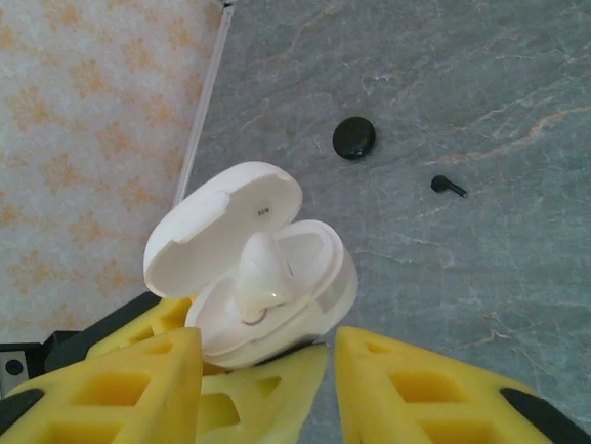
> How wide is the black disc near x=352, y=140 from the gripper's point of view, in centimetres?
About 4.7 centimetres, judging by the image.
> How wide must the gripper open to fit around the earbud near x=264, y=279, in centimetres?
Close to 1.4 centimetres.
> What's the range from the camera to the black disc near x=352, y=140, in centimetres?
It's about 44.2 centimetres away.
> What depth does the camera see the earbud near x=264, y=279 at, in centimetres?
9.3 centimetres or so.
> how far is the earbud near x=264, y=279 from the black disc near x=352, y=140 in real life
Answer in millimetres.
My estimate is 371 millimetres.
